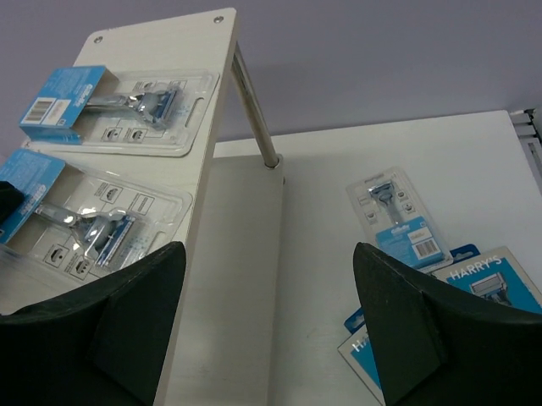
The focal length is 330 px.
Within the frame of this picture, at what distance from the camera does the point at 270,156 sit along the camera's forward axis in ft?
1.91

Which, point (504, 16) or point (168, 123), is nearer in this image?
point (168, 123)

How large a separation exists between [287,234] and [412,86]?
0.35 m

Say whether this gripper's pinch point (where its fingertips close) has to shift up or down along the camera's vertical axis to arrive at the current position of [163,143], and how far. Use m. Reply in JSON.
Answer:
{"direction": "up", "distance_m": 0.070}

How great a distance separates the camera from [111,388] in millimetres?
82

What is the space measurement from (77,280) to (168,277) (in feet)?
0.54

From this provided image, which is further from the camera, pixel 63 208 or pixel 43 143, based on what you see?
pixel 43 143

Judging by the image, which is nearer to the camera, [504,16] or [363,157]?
[504,16]

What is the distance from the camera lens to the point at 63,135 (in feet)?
1.03

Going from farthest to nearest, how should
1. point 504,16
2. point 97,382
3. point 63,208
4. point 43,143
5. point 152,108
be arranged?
point 504,16 > point 43,143 > point 152,108 > point 63,208 > point 97,382

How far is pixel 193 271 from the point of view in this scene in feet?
1.77

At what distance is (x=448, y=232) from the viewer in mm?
541

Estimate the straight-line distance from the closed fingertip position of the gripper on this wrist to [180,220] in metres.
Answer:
0.12

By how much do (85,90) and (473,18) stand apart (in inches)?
20.71

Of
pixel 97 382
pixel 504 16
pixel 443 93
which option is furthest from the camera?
pixel 443 93

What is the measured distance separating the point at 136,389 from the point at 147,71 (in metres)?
0.33

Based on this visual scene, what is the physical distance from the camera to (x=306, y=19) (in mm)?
492

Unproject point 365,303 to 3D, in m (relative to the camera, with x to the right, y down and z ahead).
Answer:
(0.037, 0.039, 0.128)

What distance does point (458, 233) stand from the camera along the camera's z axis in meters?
0.54

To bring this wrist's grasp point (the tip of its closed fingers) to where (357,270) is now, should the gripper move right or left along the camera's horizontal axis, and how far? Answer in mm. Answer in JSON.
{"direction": "right", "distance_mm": 40}

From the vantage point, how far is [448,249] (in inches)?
20.68

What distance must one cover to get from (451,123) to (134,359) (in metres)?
0.70

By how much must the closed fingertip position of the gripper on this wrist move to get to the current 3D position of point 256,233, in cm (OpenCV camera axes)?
(-1.9, 3.2, 40.0)

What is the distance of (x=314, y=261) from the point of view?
1.868 ft

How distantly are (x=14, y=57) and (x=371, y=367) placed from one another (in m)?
0.76

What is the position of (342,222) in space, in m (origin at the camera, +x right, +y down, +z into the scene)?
(0.130, 0.037, 0.592)

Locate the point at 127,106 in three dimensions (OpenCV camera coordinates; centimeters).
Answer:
(-13.3, -8.9, 31.1)
